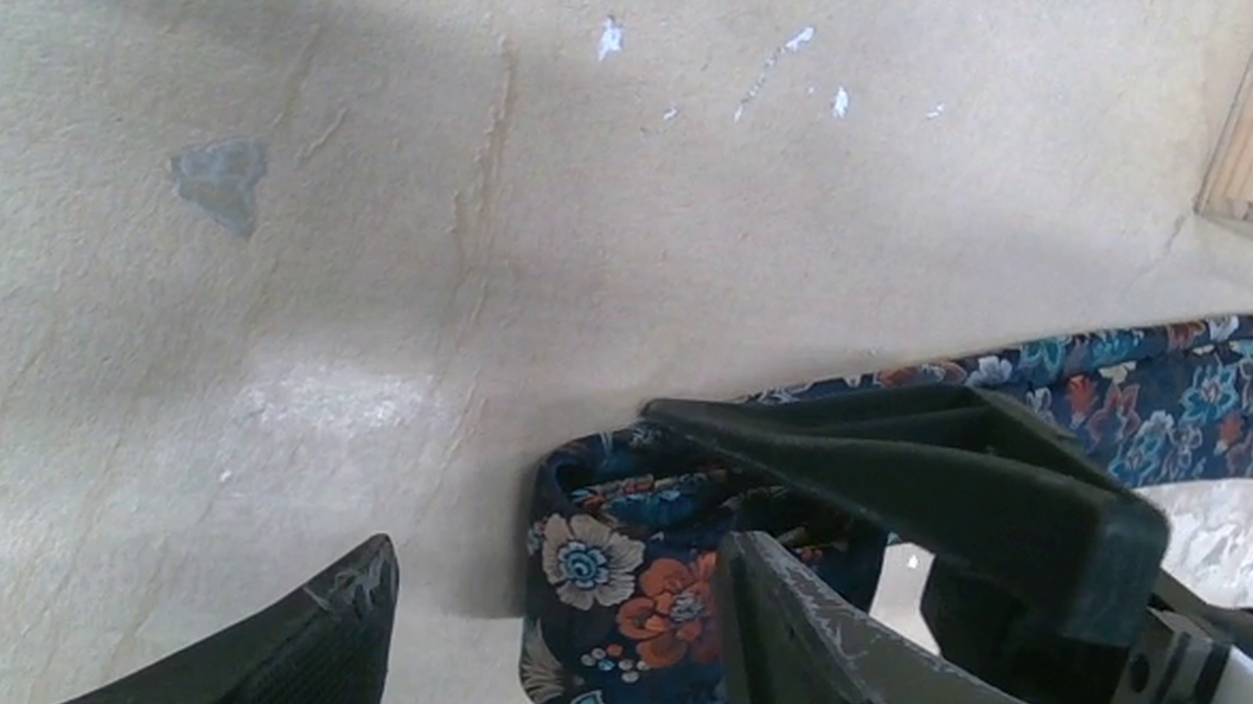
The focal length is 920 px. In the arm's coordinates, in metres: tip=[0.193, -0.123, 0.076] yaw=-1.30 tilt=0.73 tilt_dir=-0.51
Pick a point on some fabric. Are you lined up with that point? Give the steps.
Fabric: pixel (1170, 397)
Where the gripper would land if it went straight down: (421, 424)
Error right in the picture ≈ 0.293 m
Error up in the picture ≈ -0.042 m (measured parallel to the ground, though from here the point appears above the landing spot)
Picture right, in the arm's axes = (cos(yaw), sin(yaw)) = (cos(-1.30), sin(-1.30)) = (0.267, -0.964)
Picture up, in the arm's axes = (-sin(yaw), cos(yaw)) = (0.964, 0.267)
Move = error right * picture right + error up * picture up = 0.293 * (0.267, -0.964) + (-0.042) * (0.964, 0.267) = (0.038, -0.294) m
Goal = tip + move = (0.193, -0.123) + (0.038, -0.294) = (0.231, -0.417) m
Length of the move = sqrt(0.038^2 + (-0.294)^2) = 0.296 m
Lined up (within 0.02 m)? 0.296 >= 0.02, so no
